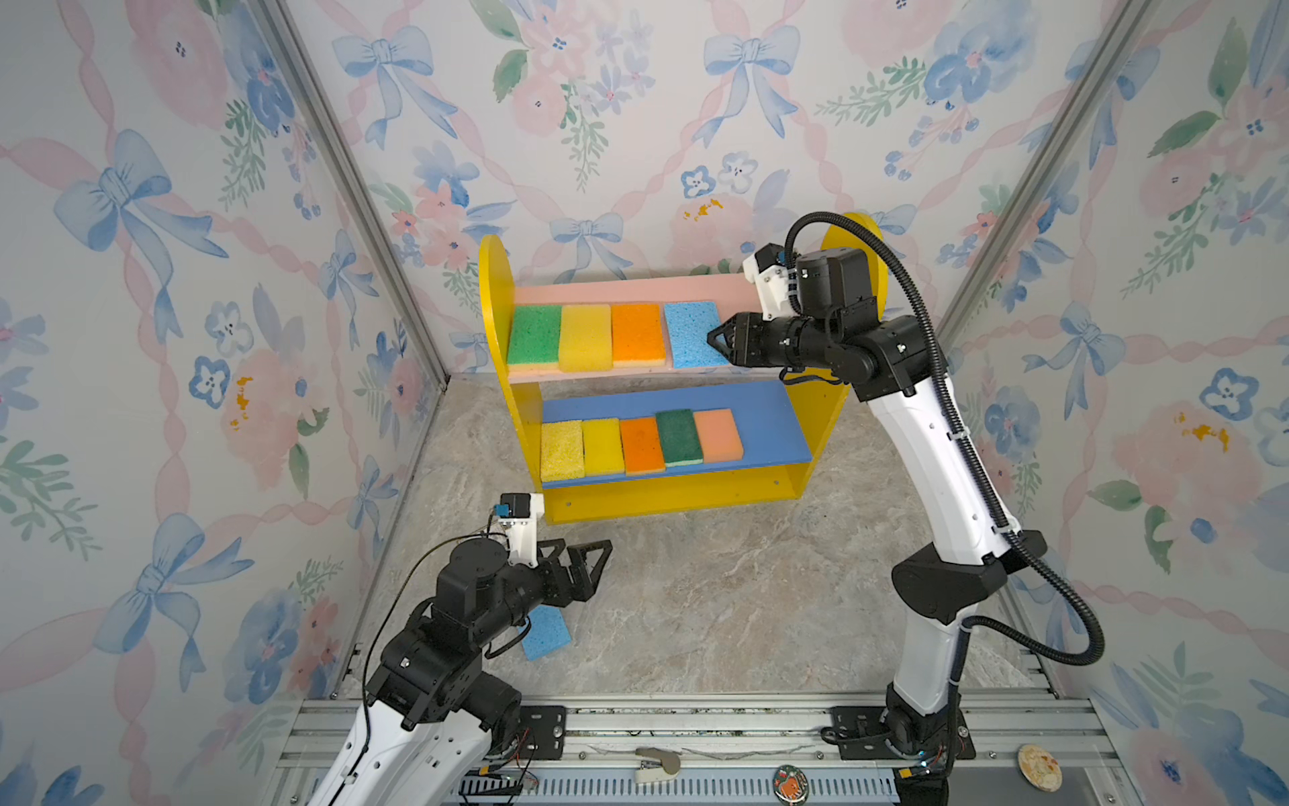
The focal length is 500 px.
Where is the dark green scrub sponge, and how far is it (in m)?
(677, 429), 0.924 m
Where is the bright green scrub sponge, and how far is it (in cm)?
(534, 334), 68.7 cm
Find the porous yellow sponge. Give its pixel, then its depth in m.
(562, 441), 0.911 m
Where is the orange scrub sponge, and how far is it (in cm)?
(640, 441), 91.0 cm
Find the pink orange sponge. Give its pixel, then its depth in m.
(720, 439), 0.911 m
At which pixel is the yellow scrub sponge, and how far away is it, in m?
(603, 438), 0.917 m
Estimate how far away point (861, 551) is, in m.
0.947
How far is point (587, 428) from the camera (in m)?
0.929
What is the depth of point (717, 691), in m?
0.799
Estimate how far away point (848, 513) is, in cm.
99.4
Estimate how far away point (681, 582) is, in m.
0.910
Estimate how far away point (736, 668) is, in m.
0.817
